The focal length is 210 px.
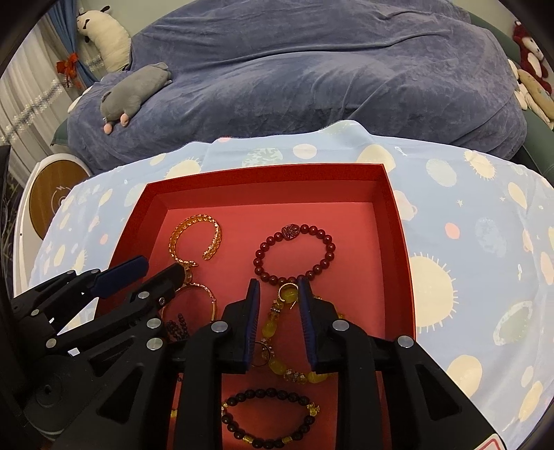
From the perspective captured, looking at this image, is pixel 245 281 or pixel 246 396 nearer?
pixel 246 396

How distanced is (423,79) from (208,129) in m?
0.78

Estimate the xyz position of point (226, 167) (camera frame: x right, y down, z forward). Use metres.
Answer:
(-0.066, -0.084, 0.263)

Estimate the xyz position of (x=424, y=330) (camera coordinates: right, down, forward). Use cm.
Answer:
(11.5, 7.7, 12.6)

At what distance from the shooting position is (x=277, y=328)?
0.497ft

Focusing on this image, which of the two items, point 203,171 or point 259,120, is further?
point 259,120

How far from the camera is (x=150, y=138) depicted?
0.70m

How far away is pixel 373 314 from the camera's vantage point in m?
0.14

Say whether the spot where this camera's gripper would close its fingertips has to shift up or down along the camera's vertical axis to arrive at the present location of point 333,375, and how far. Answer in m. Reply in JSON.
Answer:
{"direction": "down", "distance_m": 0.065}

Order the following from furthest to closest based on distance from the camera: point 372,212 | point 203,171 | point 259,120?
point 259,120 → point 203,171 → point 372,212

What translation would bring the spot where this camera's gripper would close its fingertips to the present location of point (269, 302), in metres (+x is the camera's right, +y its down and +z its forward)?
(-0.008, 0.019, 0.036)

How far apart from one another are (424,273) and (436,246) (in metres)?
0.03

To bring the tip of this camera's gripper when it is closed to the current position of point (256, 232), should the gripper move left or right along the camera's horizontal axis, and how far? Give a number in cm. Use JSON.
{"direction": "left", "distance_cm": 2.2}

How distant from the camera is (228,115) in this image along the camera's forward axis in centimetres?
62.5

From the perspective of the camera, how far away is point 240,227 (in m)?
0.21

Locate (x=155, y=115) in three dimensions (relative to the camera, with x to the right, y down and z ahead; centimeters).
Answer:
(-48.8, -46.7, 65.7)

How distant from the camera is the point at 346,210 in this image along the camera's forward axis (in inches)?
7.65

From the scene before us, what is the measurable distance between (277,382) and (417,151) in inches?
11.81

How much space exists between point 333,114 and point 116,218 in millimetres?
636

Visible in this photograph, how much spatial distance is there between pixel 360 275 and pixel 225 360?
129 mm

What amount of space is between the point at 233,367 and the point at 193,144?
1.070 ft

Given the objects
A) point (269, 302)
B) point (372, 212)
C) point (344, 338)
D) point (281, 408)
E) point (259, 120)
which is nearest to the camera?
point (344, 338)

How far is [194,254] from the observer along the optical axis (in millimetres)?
201

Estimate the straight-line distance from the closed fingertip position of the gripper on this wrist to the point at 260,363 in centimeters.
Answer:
6.4

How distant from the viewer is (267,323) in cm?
15.2

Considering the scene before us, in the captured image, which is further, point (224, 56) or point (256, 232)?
point (224, 56)

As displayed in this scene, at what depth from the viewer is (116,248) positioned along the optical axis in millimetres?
163
